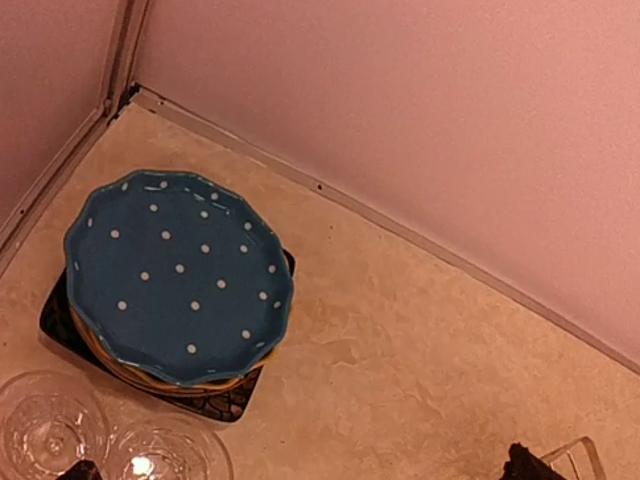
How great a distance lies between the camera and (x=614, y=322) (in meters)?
0.713

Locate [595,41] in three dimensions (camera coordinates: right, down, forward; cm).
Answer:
(28.7, -20.6, 39.6)

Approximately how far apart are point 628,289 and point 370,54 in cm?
55.4

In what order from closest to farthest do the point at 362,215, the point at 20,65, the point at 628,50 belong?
the point at 20,65 → the point at 628,50 → the point at 362,215

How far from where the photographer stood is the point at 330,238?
551 millimetres

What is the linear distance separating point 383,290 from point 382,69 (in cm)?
25.4

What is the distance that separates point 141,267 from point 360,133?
1.028ft

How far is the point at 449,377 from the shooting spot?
0.525m

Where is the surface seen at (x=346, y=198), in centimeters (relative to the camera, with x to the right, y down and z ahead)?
(3.5, -5.5, 62.1)

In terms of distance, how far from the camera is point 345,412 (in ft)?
1.445

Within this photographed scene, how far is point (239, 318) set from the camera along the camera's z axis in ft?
1.257

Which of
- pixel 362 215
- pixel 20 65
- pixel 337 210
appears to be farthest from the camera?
pixel 362 215

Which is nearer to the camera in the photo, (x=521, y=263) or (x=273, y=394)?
(x=273, y=394)

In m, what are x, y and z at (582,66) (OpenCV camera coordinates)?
(0.281, -0.186, 0.421)

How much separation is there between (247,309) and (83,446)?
182 mm

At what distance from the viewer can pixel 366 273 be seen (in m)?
0.549

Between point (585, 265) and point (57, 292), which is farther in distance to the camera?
point (585, 265)

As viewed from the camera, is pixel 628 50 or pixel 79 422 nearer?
pixel 79 422

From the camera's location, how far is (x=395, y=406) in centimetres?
46.9

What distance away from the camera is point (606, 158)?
19.41 inches

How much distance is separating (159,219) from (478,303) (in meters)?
0.437

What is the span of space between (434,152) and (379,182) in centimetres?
8.8

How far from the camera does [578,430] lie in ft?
1.932
